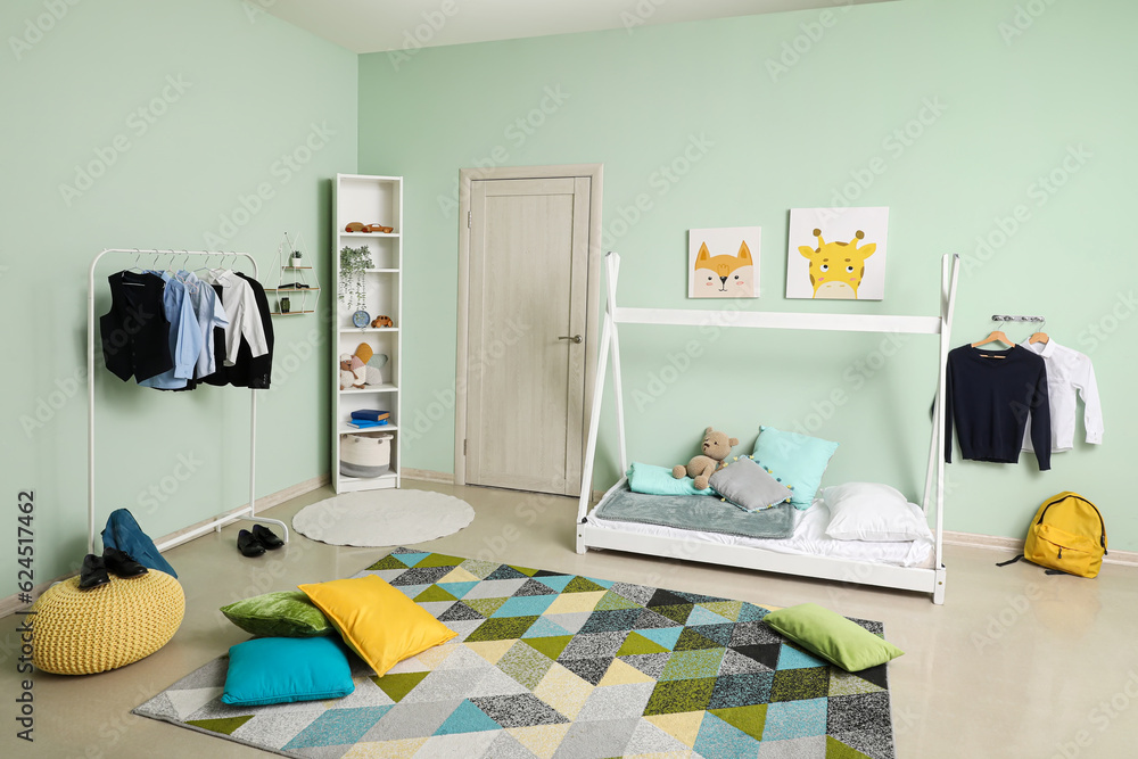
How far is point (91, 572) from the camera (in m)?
2.62
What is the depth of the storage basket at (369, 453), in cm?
485.5
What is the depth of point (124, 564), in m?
2.71
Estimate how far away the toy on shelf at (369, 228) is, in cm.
475.8
